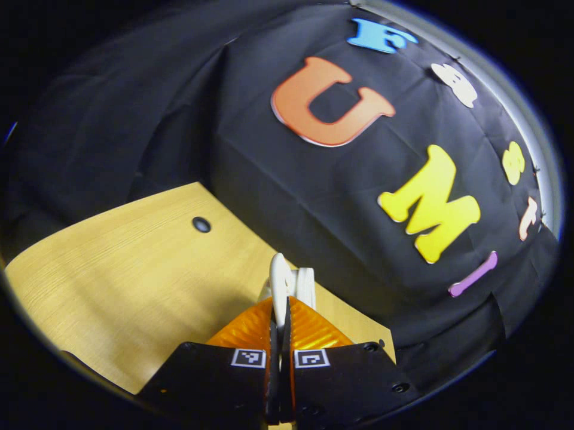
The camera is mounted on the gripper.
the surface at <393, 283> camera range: 53.8 cm
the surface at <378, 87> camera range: 35.8 cm
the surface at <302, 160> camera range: 45.9 cm
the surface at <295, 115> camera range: 42.1 cm
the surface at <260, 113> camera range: 42.8 cm
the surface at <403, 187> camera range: 43.5 cm
